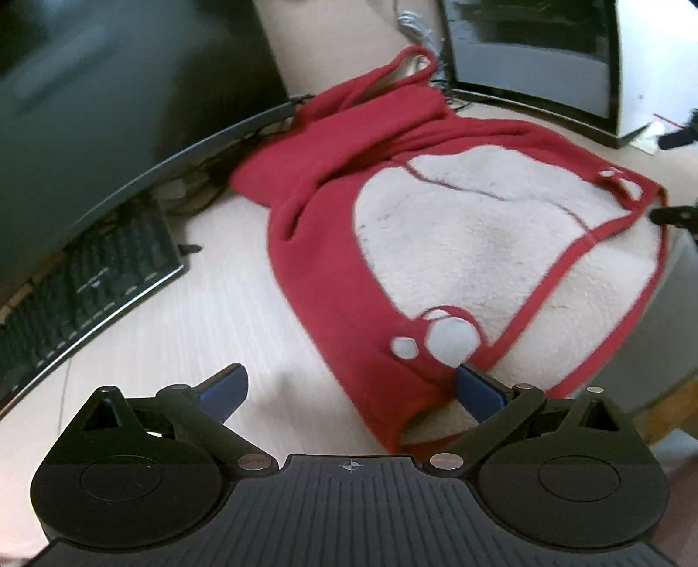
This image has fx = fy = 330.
depth to the black keyboard: 10.5 inches
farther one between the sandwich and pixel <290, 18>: No sandwich in this image
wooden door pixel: Wooden door not visible
camera-to-pixel <229, 141> distance: 12.7 inches
